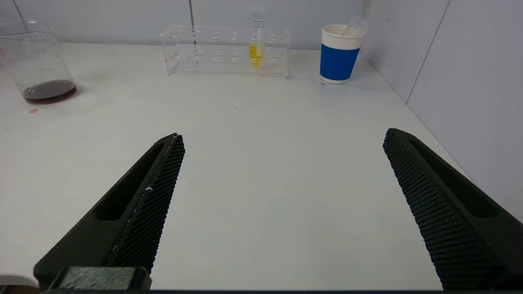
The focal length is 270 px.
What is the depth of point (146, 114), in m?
0.400
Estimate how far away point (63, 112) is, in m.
0.397
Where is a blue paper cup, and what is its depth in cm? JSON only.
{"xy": [340, 45], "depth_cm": 45.3}
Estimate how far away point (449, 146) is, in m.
0.353
